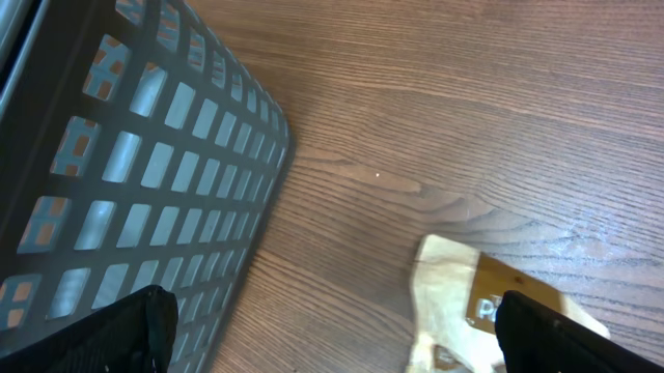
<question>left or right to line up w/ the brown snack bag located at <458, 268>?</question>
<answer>right</answer>
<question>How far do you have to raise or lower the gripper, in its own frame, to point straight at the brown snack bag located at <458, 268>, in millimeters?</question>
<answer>116mm down</answer>
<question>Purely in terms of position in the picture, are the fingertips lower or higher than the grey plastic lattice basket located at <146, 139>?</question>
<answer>lower</answer>
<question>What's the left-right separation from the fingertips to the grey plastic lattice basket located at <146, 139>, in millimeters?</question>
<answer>97mm left</answer>
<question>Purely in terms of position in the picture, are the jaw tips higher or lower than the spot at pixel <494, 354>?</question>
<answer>higher</answer>
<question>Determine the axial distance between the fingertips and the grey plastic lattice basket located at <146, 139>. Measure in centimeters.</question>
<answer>9.8cm</answer>
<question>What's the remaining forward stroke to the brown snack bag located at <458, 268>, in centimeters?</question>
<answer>15.6cm</answer>
